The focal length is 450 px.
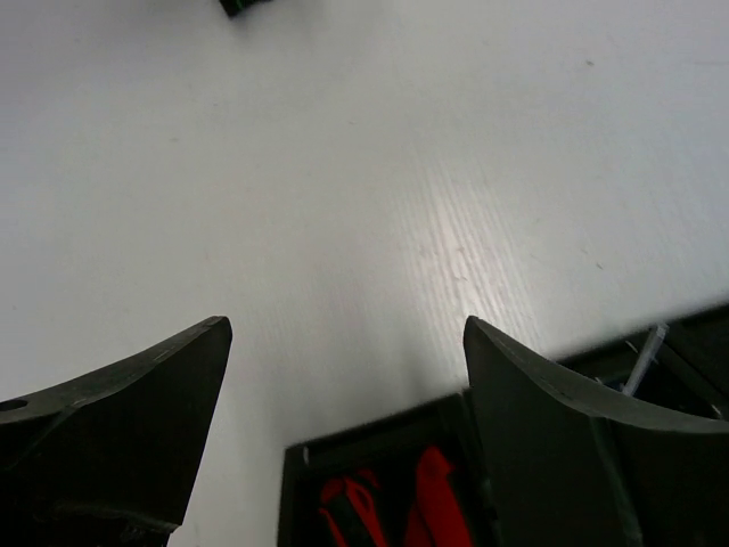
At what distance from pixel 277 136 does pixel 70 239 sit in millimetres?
196

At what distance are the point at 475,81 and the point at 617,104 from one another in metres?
0.103

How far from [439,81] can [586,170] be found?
128mm

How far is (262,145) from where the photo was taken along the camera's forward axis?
35.7cm

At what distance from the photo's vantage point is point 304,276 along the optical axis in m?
0.336

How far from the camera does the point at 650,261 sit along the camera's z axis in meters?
0.301

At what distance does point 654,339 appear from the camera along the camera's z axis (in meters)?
0.255

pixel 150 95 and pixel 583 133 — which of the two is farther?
pixel 150 95

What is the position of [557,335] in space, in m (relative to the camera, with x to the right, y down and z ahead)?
(0.132, 0.038, 0.304)

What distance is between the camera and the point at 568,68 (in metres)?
0.328

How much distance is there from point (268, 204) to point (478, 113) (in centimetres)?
17.5

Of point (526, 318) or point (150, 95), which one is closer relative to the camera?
point (526, 318)

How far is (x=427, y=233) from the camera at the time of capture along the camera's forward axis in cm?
32.7

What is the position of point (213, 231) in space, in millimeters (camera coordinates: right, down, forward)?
(-120, -38, 352)

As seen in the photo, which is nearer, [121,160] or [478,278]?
[478,278]

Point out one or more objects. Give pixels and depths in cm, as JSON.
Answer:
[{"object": "red knives", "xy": [427, 491], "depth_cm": 26.4}]

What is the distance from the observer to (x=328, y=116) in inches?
13.84

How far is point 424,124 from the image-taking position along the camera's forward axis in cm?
33.9
